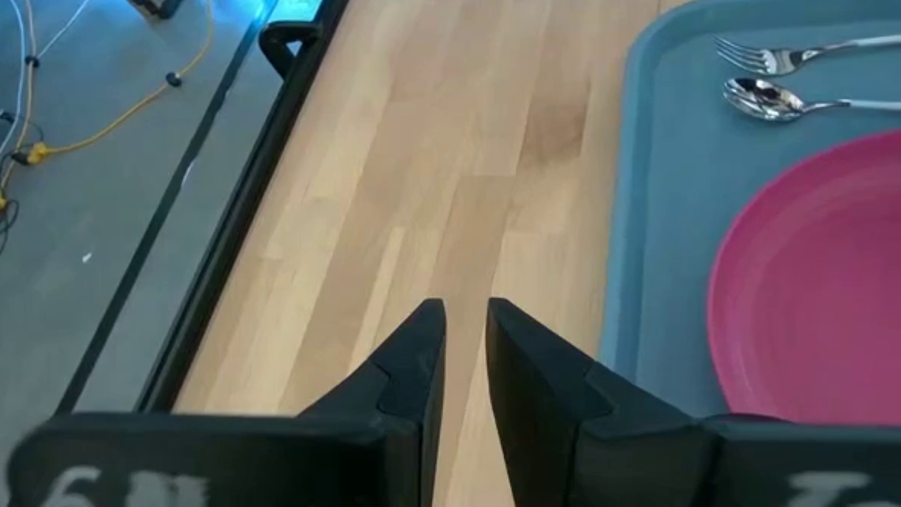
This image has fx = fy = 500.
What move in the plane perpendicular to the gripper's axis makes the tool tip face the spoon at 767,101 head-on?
right 23.9 cm / up 2.7 cm
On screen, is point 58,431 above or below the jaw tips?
below
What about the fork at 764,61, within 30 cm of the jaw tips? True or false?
false
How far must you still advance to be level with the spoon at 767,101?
26.5 cm
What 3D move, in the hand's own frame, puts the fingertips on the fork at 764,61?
right 25.4 cm / up 5.4 cm / forward 30.1 cm
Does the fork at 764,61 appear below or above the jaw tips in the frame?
above
